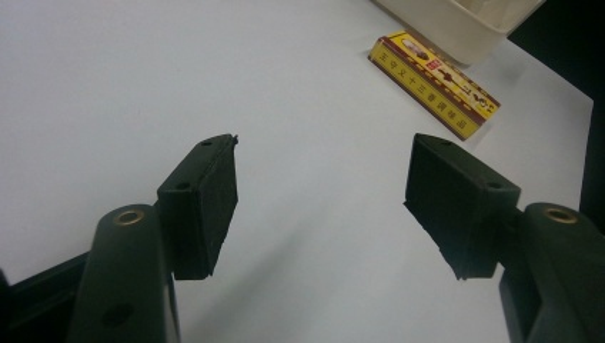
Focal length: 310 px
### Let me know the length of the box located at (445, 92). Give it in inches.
4.6 in

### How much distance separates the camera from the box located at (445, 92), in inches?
10.6 in

